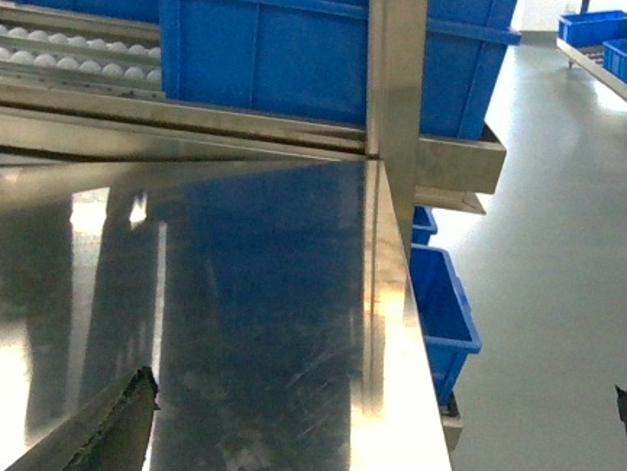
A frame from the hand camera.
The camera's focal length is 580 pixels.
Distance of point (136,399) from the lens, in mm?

95 mm

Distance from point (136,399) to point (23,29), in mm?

1238 mm

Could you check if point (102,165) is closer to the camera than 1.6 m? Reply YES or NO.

YES

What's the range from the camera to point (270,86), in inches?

32.0 in

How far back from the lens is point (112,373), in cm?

40.6 cm

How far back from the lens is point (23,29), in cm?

113.2 cm

